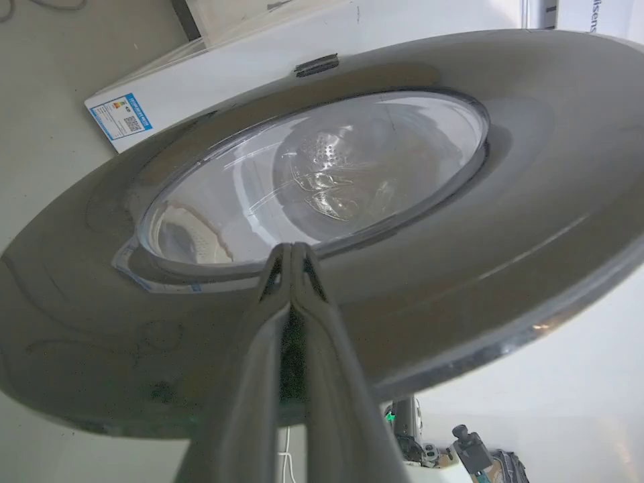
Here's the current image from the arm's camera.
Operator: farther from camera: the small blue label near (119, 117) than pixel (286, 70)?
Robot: yes
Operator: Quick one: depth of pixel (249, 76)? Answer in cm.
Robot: 49.3 cm
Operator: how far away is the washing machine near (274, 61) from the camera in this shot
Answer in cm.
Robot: 47.4 cm
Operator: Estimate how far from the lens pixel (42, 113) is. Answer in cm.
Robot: 49.8 cm
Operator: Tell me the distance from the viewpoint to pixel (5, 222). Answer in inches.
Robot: 17.4 in
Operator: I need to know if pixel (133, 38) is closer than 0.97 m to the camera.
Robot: yes
